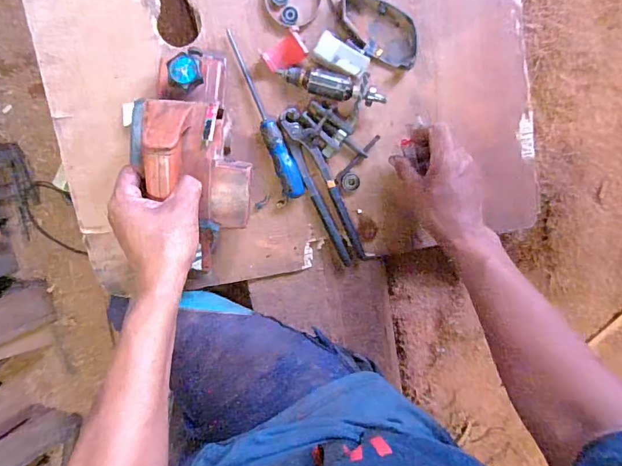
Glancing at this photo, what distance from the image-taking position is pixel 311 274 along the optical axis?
2.016 feet

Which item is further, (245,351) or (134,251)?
(245,351)

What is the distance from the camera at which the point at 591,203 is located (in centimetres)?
69.6

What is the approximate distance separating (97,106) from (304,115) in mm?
271

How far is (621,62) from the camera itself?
2.163ft

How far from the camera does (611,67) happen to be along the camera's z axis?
0.66 m

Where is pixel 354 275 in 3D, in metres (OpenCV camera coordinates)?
(0.062, 0.063, 0.622)

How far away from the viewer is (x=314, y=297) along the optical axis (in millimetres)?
622

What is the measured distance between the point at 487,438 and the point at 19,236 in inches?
53.11

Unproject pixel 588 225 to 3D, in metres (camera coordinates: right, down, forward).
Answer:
(0.432, -0.010, 0.702)

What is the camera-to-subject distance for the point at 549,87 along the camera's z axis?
64.4cm

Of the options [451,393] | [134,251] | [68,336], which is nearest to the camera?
[134,251]

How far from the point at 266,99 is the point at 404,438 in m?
0.44

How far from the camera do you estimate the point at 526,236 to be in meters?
0.72

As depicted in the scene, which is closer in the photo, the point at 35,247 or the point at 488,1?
the point at 488,1

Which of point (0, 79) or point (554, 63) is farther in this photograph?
point (0, 79)

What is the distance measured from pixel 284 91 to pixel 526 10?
1.119ft

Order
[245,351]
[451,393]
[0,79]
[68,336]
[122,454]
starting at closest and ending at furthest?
[122,454], [245,351], [451,393], [0,79], [68,336]

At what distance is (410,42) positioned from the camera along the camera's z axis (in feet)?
1.89

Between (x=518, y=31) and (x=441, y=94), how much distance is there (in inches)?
5.05

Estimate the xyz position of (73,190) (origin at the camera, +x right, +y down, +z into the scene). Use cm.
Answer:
(-31.8, -5.6, 55.4)

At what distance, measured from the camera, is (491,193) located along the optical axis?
2.082ft

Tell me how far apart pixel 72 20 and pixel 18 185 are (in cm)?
92.6
